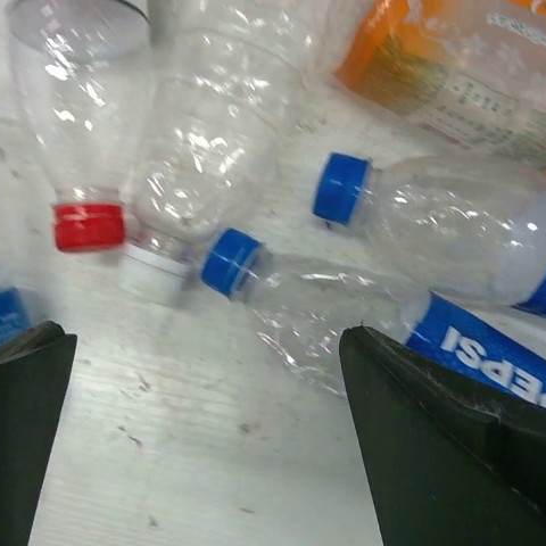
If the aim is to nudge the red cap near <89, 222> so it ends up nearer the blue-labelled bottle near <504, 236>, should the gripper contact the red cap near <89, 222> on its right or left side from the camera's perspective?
left
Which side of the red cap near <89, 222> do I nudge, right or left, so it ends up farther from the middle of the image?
right
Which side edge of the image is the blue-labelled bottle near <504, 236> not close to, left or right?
left
